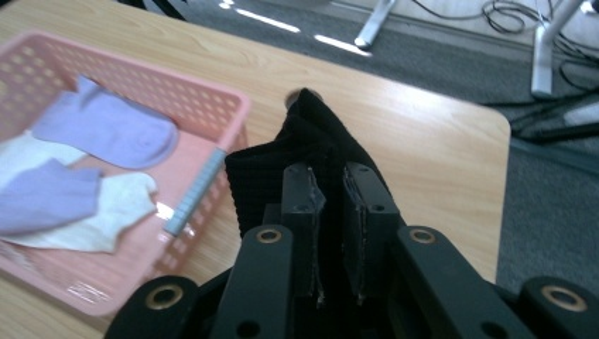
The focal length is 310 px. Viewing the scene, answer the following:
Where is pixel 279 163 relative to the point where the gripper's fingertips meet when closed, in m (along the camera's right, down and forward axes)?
(-0.017, -0.009, 0.008)

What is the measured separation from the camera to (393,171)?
1.128ft

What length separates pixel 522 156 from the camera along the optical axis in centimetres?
106.0

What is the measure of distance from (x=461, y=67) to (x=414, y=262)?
143.9cm

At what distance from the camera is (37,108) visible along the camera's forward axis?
374 mm

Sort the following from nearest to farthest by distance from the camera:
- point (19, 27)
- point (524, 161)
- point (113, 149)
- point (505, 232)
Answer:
point (113, 149)
point (19, 27)
point (505, 232)
point (524, 161)

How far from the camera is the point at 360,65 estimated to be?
4.180 ft

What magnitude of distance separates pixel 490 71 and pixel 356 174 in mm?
1449

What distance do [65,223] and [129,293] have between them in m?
0.162

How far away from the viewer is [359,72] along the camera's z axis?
42.4 cm

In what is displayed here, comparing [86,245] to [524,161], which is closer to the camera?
[86,245]

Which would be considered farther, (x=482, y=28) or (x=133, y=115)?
(x=482, y=28)

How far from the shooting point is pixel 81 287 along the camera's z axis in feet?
0.922

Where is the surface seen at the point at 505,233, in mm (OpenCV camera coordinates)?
(621, 195, 918)

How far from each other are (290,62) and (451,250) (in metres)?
0.410

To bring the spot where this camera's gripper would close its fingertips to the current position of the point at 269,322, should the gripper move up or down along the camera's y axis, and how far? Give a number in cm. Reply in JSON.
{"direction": "down", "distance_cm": 1.7}

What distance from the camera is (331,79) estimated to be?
0.418 metres

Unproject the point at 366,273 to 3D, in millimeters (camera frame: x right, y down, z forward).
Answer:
(17, 27, 78)

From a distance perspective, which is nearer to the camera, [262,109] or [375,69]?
[262,109]

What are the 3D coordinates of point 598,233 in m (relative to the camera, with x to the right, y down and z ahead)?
(0.898, 0.194, 0.917)

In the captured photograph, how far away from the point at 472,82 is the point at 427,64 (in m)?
0.192

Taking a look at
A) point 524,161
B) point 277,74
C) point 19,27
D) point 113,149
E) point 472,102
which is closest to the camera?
point 113,149

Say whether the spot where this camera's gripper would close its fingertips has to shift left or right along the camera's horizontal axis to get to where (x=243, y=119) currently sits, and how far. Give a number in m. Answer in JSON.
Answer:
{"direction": "left", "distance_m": 0.059}

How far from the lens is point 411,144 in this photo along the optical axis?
0.362 m

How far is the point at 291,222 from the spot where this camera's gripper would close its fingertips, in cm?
3.7

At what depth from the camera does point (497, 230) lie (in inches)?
12.15

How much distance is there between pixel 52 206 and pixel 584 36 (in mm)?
1952
